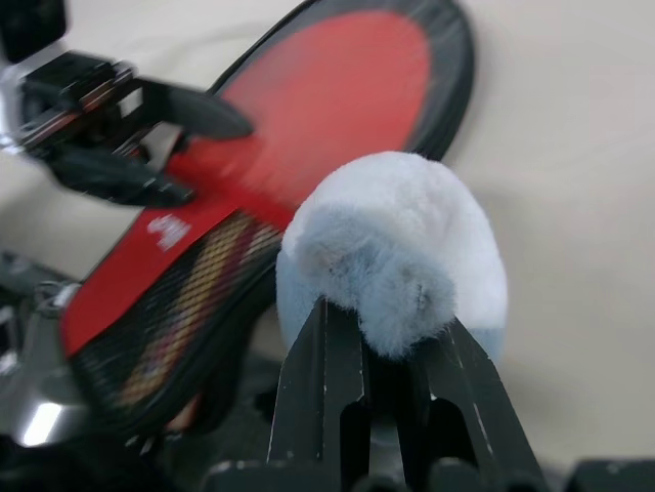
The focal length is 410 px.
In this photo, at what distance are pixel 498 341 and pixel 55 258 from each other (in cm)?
28.4

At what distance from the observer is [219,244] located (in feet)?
0.634

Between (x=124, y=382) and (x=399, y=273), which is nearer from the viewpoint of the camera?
(x=399, y=273)

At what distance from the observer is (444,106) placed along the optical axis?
0.191m

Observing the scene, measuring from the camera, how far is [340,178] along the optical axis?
0.090 metres

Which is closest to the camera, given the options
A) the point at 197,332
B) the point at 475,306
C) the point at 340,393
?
the point at 340,393

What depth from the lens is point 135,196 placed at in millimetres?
187

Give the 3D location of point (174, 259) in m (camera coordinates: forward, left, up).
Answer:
(0.201, 0.074, -0.007)

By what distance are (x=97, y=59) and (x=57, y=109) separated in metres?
0.035

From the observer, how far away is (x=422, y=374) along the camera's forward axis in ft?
0.208

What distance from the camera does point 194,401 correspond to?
183mm

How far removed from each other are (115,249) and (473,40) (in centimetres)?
22.5

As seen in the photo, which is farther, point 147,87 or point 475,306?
point 147,87

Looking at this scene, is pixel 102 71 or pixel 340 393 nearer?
pixel 340 393

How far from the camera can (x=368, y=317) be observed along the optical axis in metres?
0.067

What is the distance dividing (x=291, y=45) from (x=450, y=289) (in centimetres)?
24.2

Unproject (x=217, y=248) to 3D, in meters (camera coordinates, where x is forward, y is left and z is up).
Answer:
(0.193, 0.050, -0.001)

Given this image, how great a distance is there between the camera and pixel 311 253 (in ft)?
0.247

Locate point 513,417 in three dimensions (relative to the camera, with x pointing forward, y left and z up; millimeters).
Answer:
(59, -28, -25)

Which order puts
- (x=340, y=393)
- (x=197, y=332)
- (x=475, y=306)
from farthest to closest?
(x=197, y=332) → (x=475, y=306) → (x=340, y=393)

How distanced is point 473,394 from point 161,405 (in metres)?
0.156

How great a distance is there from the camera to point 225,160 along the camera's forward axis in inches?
8.99

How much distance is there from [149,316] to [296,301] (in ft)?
0.427
